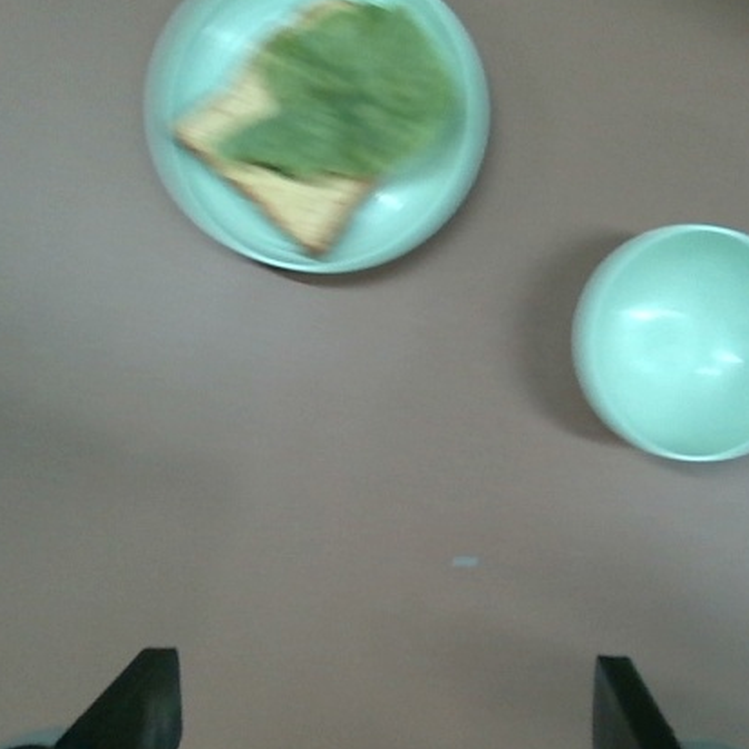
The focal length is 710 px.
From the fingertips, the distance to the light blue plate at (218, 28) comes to 43.6 cm.
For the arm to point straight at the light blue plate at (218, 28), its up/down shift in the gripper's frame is 28.9 cm up.
